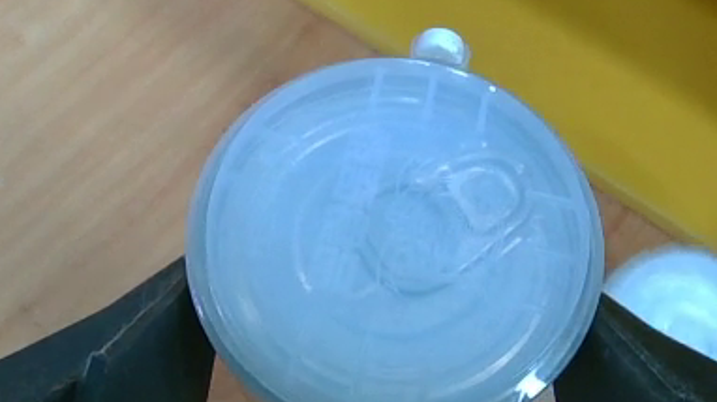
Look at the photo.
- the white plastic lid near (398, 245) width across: 6.4 cm
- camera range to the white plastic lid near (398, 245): 11.3 cm
